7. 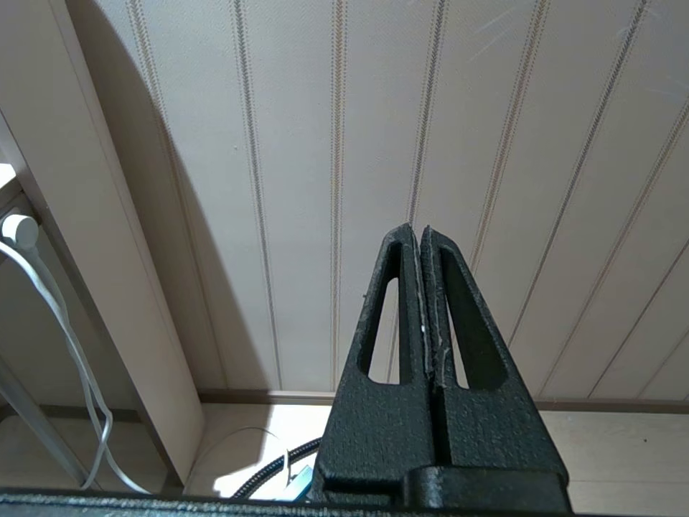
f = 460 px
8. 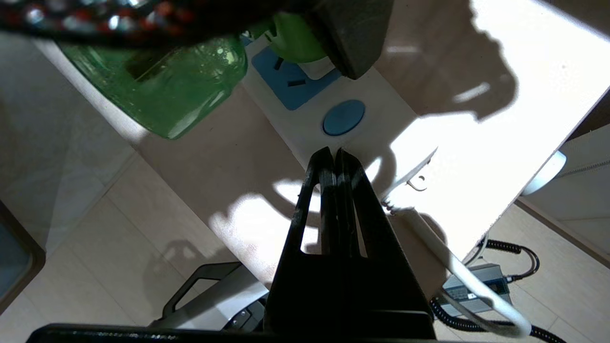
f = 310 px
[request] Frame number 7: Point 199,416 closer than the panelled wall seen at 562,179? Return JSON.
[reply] {"result": false}
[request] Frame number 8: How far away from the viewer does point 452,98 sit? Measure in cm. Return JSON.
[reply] {"result_cm": 14.2}
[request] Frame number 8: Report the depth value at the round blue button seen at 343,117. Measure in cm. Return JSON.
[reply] {"result_cm": 13.5}
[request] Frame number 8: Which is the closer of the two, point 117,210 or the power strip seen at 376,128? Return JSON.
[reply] {"result": "power strip seen at 376,128"}
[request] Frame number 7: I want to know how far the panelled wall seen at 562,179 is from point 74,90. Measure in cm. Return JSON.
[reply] {"result_cm": 63.5}
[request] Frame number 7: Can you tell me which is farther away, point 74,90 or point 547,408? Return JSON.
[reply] {"result": "point 547,408"}
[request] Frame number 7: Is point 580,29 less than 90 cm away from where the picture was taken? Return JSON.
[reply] {"result": true}
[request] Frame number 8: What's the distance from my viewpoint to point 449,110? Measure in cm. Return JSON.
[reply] {"result_cm": 14.1}
